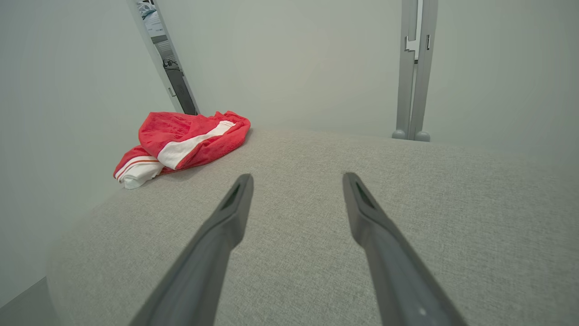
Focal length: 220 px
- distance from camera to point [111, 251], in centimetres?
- Around 30.9 centimetres.
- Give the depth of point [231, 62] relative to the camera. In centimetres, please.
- Around 91.3 centimetres.
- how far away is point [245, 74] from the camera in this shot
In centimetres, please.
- Around 90.6 centimetres.
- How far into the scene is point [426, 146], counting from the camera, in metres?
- Around 0.371 metres.
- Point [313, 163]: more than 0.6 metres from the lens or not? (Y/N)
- N.
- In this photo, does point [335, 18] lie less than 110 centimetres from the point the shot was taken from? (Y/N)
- Y.
